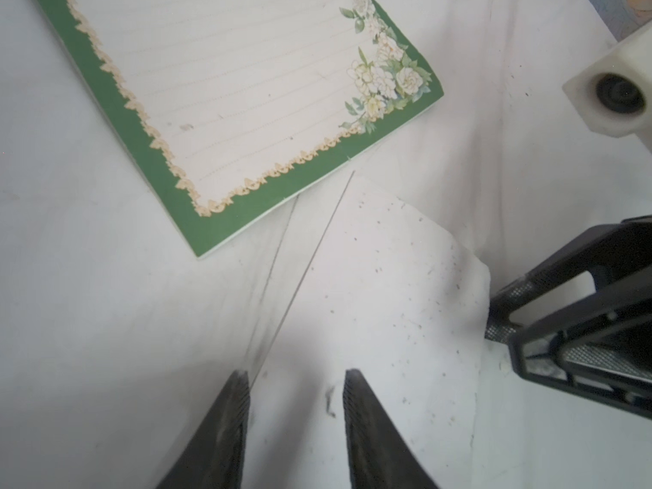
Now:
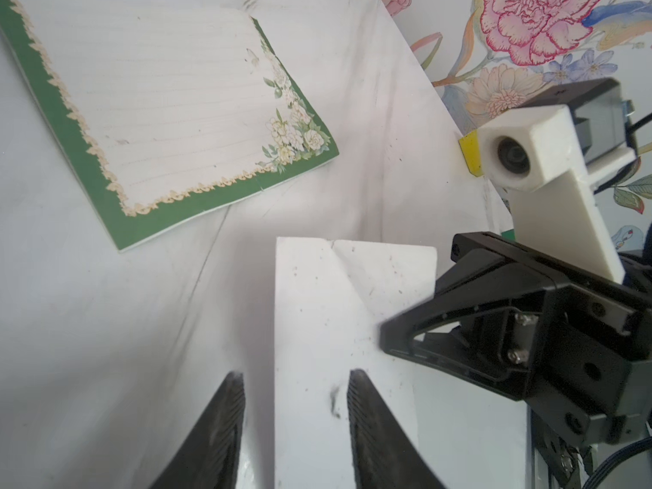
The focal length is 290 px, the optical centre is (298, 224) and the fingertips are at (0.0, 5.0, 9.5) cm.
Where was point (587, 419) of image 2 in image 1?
out of view
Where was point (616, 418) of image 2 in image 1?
out of view
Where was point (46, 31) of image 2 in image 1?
[91, 6]
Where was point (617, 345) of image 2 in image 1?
out of view
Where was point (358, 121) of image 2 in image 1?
[467, 46]
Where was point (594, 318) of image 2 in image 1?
out of view
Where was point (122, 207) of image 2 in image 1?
[195, 206]
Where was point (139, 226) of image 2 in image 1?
[215, 227]
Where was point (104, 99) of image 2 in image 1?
[161, 78]
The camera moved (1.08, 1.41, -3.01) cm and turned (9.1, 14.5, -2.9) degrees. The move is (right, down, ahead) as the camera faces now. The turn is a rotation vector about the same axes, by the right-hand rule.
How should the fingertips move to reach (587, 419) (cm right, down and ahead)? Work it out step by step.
Same point in image 1: out of view, so can't triangulate
Depth ≈ 12.5 cm
Right of the camera ≈ 12.5 cm
Down from the camera ≈ 7.9 cm
From the fingertips = (right, down, depth) − fingertips = (12.5, 7.9, 12.5) − (0.0, 5.0, 9.5) = (12.5, 2.9, 3.0) cm
Between the fingers? no
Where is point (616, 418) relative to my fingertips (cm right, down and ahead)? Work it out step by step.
Same point in image 1: out of view, so can't triangulate
Depth ≈ 12.5 cm
Right of the camera ≈ 13.8 cm
Down from the camera ≈ 7.9 cm
From the fingertips = (right, down, depth) − fingertips = (13.8, 7.9, 12.5) − (0.0, 5.0, 9.5) = (13.8, 2.9, 3.0) cm
Between the fingers? no
